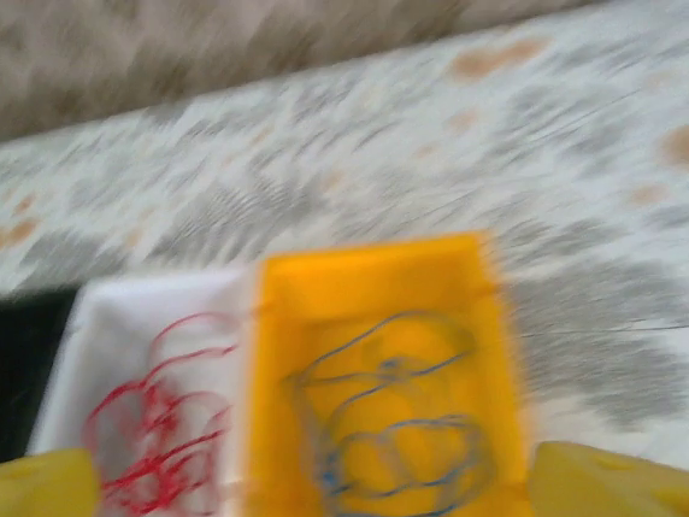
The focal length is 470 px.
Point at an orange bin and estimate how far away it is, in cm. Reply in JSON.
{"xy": [321, 464], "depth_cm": 27.1}
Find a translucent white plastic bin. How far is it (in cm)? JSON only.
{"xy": [117, 316], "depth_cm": 29.4}
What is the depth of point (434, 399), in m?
0.28
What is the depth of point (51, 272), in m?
0.43
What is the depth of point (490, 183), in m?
0.34
